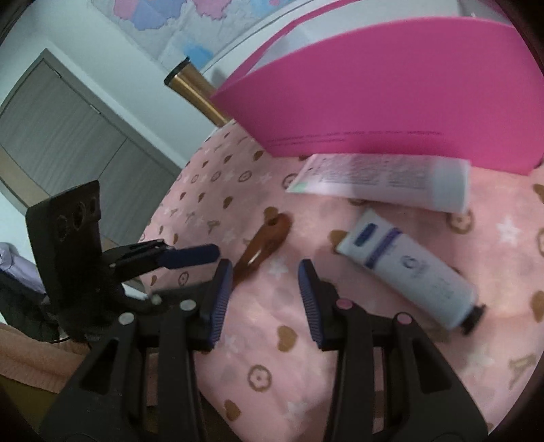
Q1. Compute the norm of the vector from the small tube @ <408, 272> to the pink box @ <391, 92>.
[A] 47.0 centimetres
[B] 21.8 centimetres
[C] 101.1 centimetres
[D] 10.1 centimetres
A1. D

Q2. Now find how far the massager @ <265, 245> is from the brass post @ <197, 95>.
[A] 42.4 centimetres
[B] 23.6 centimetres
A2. A

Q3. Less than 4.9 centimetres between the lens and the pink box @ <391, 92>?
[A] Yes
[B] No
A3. B

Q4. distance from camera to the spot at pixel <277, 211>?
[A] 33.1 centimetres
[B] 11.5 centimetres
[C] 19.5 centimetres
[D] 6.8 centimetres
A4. C

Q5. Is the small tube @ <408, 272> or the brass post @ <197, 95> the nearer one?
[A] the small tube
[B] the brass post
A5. A

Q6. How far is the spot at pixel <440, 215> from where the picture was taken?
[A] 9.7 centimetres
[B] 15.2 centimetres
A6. A

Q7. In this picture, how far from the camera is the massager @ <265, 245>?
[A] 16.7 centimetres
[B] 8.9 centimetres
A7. A

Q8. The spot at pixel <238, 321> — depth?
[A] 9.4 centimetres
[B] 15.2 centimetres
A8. B

